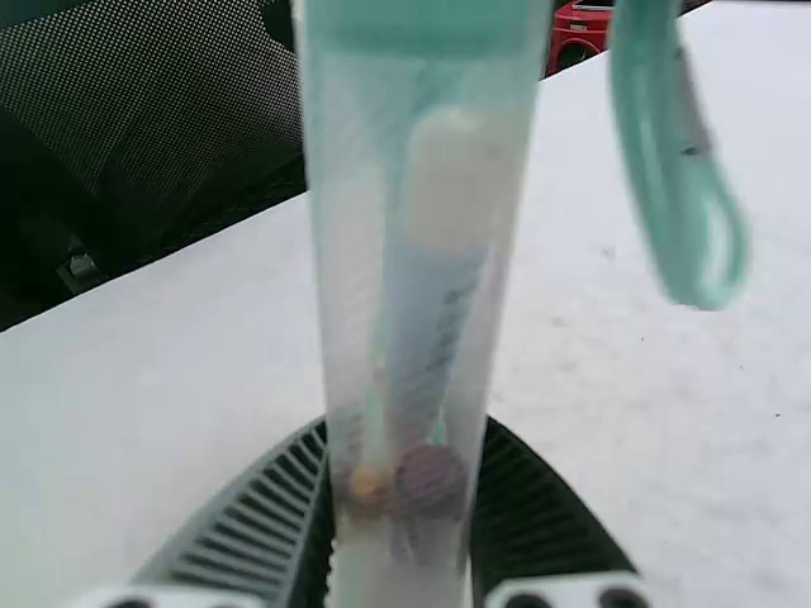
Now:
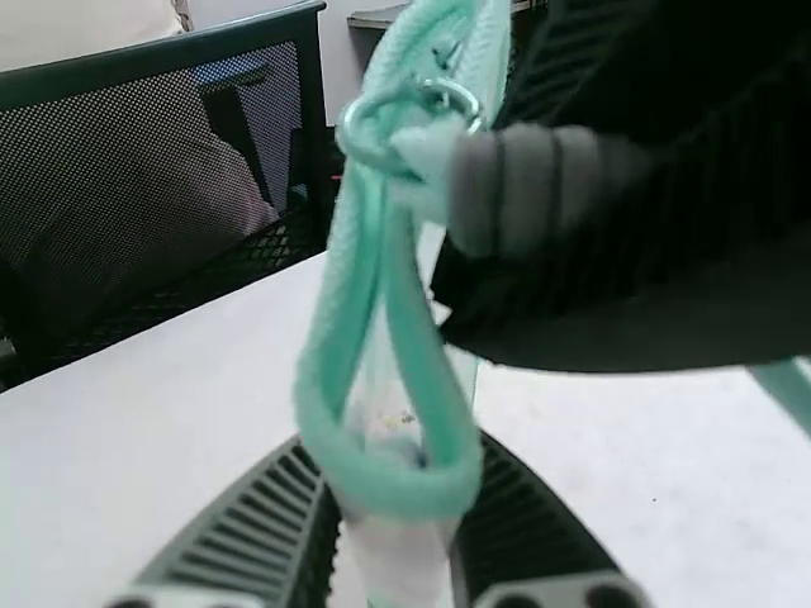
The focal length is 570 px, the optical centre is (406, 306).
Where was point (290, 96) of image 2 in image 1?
out of view
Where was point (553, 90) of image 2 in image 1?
moved
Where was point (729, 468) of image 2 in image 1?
out of view
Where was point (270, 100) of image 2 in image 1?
out of view
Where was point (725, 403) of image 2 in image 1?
out of view
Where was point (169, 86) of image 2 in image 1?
out of view
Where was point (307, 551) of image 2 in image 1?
on the gripper
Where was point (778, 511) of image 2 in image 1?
out of view
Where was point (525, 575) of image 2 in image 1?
on the gripper
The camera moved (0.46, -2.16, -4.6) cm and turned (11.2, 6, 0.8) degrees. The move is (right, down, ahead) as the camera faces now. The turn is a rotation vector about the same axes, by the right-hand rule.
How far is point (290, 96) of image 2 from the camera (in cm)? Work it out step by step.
In image 1: out of view, so can't triangulate
Depth ~ 70.4 cm
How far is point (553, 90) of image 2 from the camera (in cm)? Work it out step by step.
In image 1: it moved, so can't triangulate
Depth ~ 7.9 cm
